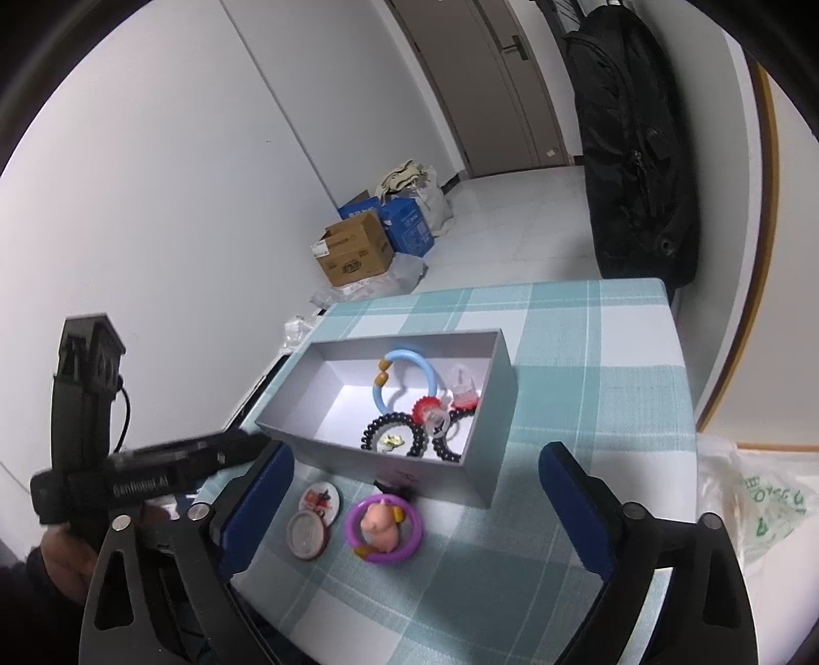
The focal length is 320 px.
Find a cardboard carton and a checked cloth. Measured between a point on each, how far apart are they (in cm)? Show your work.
Cardboard carton: at (353, 253), depth ~ 116.8 cm
Checked cloth: at (604, 389), depth ~ 19.9 cm
Gap in the image plane ~ 56.8 cm
Depth gap = 116.8 - 19.9 = 96.9 cm
Distance = sqrt(gap in the image plane**2 + depth gap**2) = sqrt(56.8**2 + 96.9**2) = 112.3 cm
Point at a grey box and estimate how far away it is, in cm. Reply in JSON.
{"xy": [494, 409], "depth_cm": 18.0}
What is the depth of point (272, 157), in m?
1.018
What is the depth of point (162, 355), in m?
0.791
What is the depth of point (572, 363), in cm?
22.8
